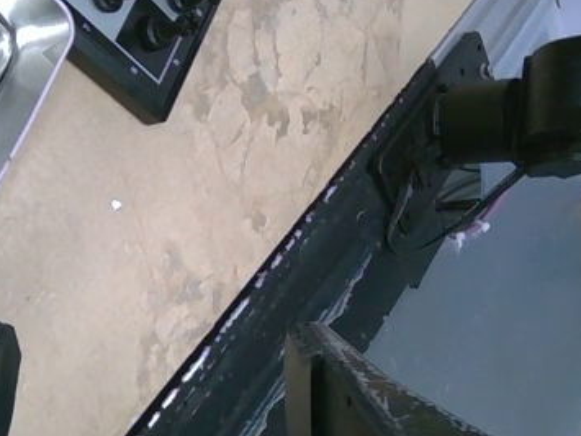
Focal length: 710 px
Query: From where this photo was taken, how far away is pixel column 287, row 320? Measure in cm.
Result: 44.5 centimetres
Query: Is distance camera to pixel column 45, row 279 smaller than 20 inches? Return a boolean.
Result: true
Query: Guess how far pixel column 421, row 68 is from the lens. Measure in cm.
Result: 57.8 centimetres
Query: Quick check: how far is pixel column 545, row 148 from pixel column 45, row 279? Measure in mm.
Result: 347 millimetres
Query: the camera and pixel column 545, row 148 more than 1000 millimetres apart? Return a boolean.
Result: false
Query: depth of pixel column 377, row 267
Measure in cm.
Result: 51.7 centimetres
